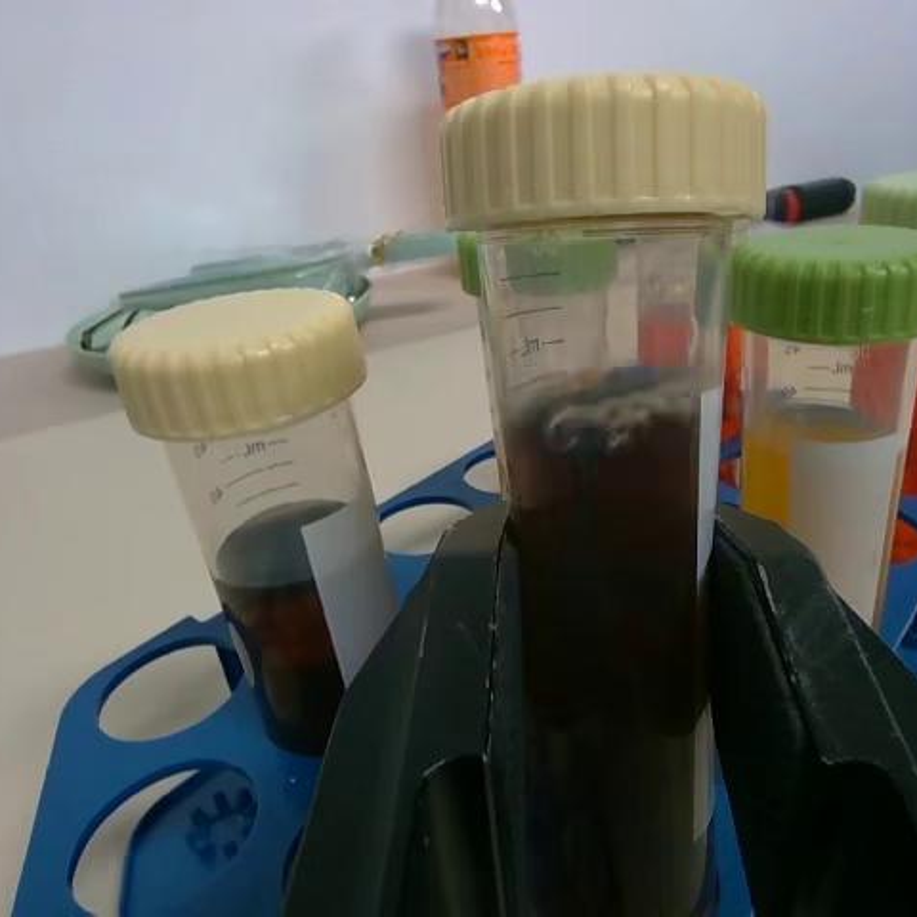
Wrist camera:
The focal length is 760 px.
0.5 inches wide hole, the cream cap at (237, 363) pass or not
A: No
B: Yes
A
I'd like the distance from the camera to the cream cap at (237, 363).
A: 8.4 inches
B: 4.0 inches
B
